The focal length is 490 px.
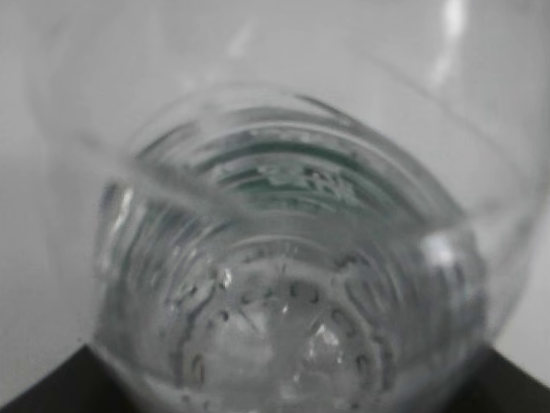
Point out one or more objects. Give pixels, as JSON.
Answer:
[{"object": "bottle", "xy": [290, 259]}]

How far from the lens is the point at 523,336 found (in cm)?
16.2

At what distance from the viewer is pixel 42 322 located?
0.543ft

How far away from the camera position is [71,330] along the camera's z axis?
16.5 cm

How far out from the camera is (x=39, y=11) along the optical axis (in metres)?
0.256

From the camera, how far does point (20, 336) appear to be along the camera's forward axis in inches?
6.42

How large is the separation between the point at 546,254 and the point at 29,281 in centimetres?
18.1

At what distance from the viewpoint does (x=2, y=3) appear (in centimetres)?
26.4

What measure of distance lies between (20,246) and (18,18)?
14.5 centimetres

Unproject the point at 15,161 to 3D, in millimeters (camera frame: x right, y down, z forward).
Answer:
(-106, -19, 203)

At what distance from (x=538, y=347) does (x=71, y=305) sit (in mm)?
152

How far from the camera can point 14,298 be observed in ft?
0.558

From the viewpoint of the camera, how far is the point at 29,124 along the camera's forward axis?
0.216m

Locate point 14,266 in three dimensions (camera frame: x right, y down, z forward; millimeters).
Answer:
(-92, 21, 177)
